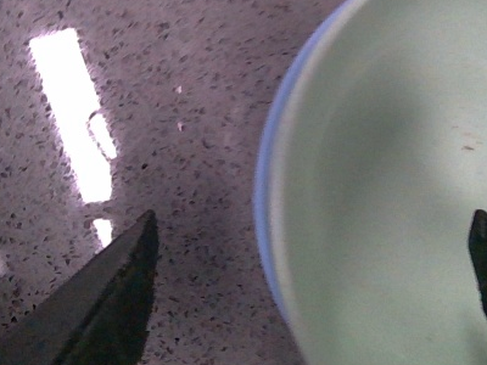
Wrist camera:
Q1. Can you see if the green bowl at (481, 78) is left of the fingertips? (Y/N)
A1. N.

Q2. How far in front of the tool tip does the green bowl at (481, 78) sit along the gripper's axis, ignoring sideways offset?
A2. The green bowl at (481, 78): 77mm.

